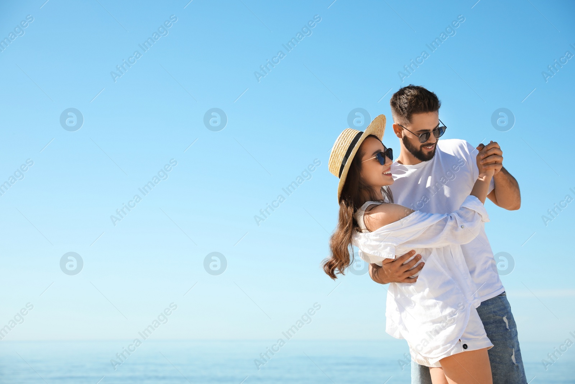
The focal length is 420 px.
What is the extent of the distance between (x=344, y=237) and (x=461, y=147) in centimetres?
128

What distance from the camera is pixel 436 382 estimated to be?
8.34ft

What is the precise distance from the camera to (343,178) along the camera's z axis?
2900 mm

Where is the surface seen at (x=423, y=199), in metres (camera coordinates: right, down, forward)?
(1.02, 0.05, 3.16)

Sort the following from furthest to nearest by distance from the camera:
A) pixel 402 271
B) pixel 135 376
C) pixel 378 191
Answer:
pixel 135 376, pixel 378 191, pixel 402 271

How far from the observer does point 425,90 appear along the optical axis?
339 cm

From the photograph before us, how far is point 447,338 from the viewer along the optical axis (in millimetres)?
2371

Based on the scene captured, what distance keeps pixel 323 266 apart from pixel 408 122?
1354 mm

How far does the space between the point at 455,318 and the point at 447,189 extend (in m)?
1.07

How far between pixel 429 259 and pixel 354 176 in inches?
29.8

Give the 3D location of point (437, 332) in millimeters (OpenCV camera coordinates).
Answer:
(864, 807, 2428)

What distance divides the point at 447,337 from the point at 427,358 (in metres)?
0.26

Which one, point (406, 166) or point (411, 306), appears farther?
point (406, 166)

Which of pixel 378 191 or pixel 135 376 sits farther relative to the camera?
pixel 135 376

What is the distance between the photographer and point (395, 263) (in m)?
2.58

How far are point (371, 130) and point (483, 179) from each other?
2.73 feet

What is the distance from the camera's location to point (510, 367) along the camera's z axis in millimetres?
2855

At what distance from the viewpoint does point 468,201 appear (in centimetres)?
252

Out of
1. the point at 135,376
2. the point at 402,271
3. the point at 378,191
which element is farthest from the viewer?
the point at 135,376

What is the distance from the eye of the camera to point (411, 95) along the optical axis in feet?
11.1

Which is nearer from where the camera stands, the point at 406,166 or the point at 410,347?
the point at 410,347

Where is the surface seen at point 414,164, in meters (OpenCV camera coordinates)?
(1.00, -0.22, 3.32)

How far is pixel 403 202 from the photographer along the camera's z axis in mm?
3238
